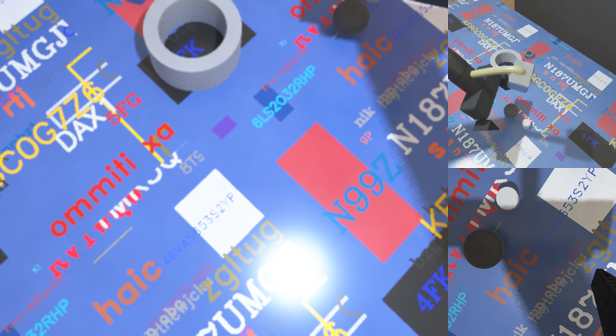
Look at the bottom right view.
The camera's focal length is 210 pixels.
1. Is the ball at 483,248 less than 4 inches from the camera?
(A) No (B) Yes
(A)
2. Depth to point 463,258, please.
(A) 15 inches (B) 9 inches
(B)
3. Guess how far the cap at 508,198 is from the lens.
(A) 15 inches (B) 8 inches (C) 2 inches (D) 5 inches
(B)
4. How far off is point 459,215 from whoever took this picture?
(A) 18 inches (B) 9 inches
(B)
